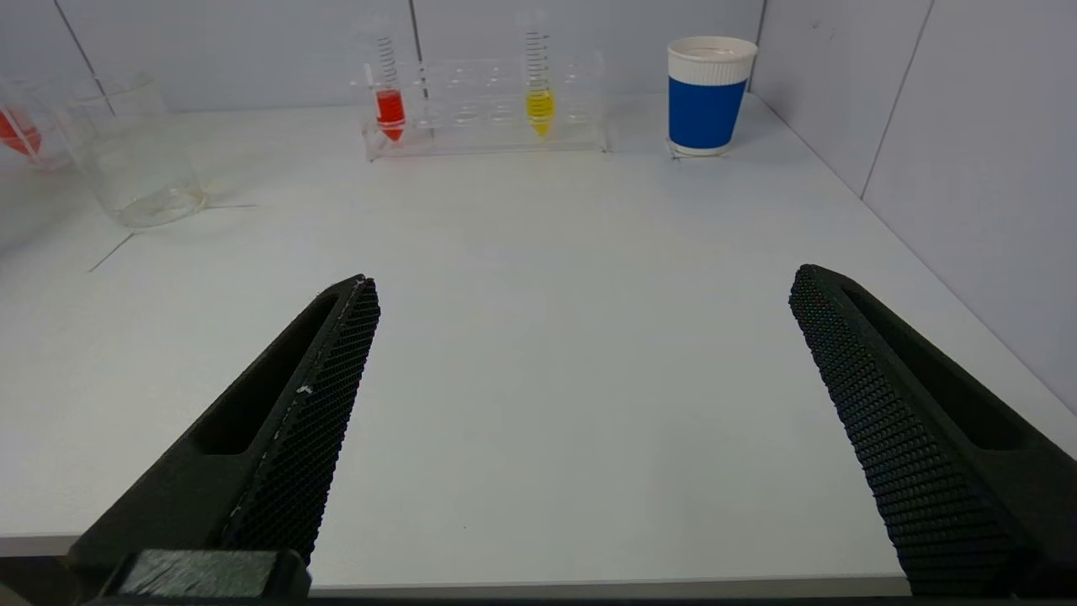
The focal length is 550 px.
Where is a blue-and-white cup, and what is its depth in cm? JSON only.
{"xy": [712, 60], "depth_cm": 45.5}
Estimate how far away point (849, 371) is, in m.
0.100
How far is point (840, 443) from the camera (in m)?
0.257
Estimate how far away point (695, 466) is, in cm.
25.0
